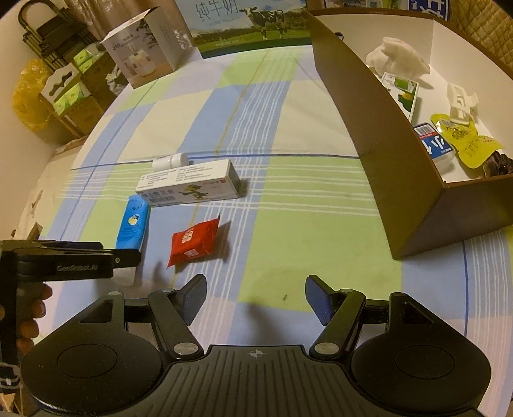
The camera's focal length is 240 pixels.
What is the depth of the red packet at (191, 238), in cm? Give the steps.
Real span ≈ 3.1 cm
Edge pixels: (188, 228), (198, 258)
Span in the image = √((198 − 188)² + (258 − 228)²) = 32 px
Distance = focal length × real span / span in the image = 240 × 3.1 / 32 = 23.2 cm
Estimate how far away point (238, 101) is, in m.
0.351
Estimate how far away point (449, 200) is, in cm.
9.9
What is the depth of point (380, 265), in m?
0.189
